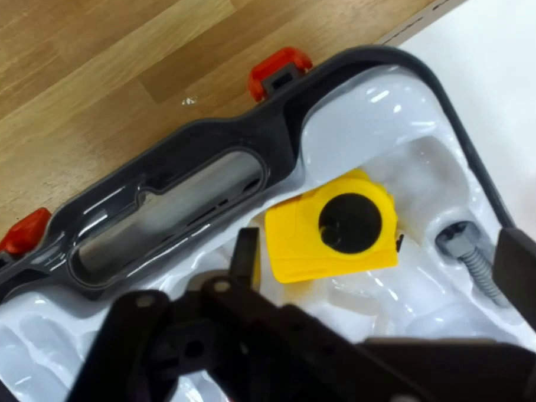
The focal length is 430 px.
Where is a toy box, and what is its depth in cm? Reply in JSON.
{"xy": [268, 140], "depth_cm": 18.8}
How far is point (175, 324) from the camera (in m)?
0.109
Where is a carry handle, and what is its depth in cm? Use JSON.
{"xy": [162, 163], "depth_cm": 18.7}
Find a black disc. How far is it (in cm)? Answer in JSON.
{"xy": [352, 224], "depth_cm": 19.8}
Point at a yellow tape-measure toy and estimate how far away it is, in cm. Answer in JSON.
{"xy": [313, 237], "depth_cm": 19.7}
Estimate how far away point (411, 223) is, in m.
0.216
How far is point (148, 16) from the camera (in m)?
0.307
